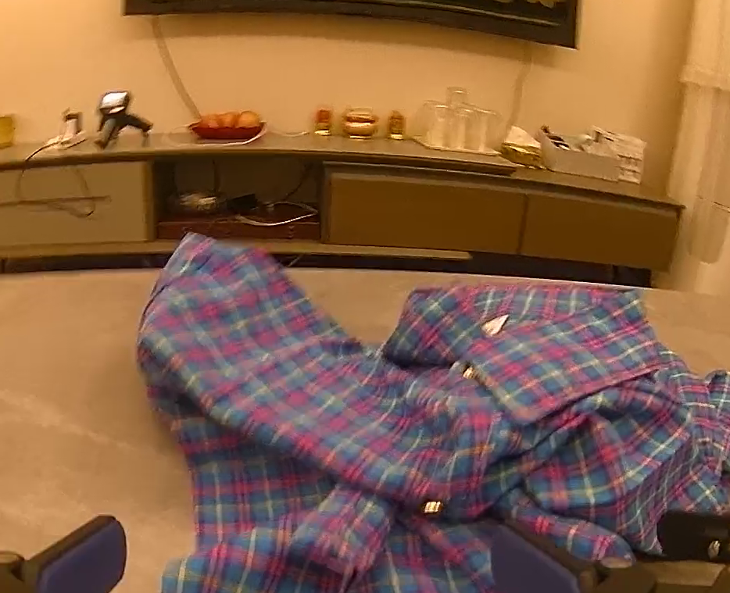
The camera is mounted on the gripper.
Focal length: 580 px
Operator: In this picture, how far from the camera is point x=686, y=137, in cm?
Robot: Around 174.1 cm.
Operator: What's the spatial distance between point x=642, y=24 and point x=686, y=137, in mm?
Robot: Looks like 414 mm.
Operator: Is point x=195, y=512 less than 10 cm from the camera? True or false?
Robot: False.
